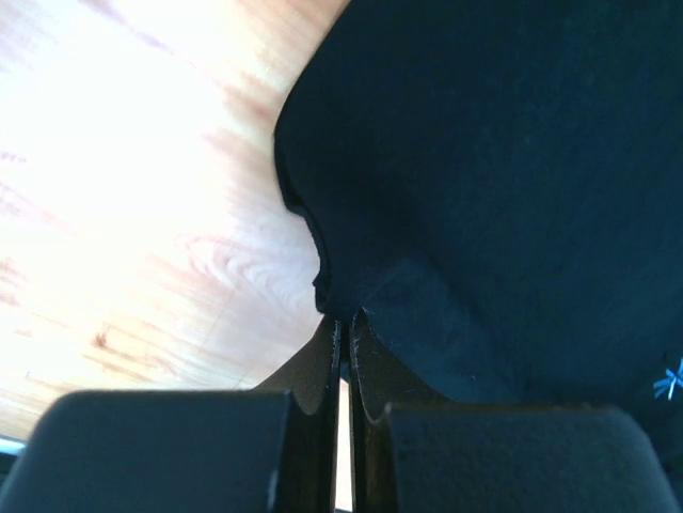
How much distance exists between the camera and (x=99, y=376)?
0.826 ft

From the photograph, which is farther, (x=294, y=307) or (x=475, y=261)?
(x=475, y=261)

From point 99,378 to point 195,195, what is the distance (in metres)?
0.133

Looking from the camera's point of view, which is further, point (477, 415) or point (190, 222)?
point (190, 222)

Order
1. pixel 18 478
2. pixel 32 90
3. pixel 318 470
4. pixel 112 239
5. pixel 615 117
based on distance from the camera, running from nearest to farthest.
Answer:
1. pixel 18 478
2. pixel 318 470
3. pixel 32 90
4. pixel 112 239
5. pixel 615 117

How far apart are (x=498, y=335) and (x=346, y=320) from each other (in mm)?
245

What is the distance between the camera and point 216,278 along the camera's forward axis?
0.800 ft

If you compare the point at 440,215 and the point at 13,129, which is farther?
the point at 440,215

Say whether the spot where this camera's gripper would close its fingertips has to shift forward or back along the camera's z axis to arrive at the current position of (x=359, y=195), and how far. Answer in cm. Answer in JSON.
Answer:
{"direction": "forward", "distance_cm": 9.7}

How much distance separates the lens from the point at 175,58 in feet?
0.624

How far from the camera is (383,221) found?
25.6 centimetres

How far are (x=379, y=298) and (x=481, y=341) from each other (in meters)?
0.114

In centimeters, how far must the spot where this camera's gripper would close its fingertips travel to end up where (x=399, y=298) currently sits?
13.1

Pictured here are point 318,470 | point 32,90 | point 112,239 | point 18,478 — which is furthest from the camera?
point 112,239

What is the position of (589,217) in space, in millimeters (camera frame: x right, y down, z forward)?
(175, -31, 301)

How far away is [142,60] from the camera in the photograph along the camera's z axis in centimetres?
18.7

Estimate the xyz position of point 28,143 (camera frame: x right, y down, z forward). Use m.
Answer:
(-0.148, -0.053, 0.189)

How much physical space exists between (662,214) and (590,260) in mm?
63

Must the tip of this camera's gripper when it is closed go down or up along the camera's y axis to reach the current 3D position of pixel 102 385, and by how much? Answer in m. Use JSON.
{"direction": "down", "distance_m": 0.057}

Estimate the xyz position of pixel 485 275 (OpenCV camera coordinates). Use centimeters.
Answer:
(9.9, 1.1, 30.3)

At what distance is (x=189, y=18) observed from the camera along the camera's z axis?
0.606 ft

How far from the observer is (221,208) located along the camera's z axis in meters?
0.227

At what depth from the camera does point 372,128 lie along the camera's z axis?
0.232 meters

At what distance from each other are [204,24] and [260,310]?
0.158 metres

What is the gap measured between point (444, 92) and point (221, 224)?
0.143 metres

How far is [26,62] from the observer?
0.579 feet

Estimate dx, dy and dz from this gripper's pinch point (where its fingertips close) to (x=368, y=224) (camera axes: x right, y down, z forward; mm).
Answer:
(13, -41, 101)
